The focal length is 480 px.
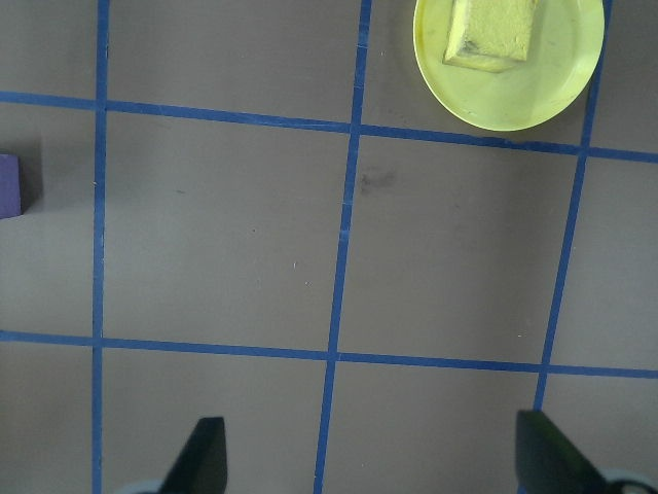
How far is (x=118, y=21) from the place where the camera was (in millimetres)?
436

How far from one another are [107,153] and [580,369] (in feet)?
1.801

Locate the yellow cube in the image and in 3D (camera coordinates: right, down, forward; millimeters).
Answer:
[492,31], at (134, -180, 398)

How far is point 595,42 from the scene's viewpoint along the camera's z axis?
45.2cm

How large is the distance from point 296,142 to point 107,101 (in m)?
0.182

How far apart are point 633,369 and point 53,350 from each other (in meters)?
0.631

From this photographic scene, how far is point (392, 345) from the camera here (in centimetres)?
51.1

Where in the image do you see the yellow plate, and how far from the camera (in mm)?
(560, 72), 467 mm

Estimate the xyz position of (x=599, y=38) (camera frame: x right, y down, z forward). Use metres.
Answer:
(0.254, -0.198, 0.450)

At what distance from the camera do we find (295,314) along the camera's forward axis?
0.498 m

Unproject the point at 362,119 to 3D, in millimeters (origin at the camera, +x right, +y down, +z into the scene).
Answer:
(29, -124, 466)

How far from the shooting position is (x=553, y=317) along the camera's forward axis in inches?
20.38

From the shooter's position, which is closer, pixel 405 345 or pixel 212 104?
pixel 212 104

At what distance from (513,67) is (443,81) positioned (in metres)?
0.071

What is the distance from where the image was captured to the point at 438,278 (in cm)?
50.1

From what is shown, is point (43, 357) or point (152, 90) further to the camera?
point (43, 357)

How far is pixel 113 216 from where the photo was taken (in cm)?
46.8

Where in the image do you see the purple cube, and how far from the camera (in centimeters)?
(8, 185), 44.1 centimeters

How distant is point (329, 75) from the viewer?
0.457 meters

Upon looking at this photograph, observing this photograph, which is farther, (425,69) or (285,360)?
(285,360)
